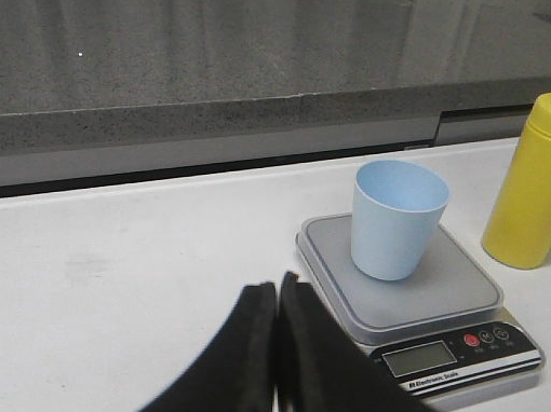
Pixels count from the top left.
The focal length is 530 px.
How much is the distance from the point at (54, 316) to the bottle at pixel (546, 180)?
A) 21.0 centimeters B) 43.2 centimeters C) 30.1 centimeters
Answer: B)
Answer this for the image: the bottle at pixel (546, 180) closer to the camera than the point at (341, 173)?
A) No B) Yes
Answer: B)
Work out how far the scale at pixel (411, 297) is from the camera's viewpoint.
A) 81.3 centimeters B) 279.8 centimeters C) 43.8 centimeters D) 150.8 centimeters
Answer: C)
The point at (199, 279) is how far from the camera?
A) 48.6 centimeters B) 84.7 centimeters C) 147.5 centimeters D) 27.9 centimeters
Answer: A)
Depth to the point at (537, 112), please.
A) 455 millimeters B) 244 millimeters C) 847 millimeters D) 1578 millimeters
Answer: A)
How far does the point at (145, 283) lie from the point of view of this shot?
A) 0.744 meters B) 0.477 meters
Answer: B)
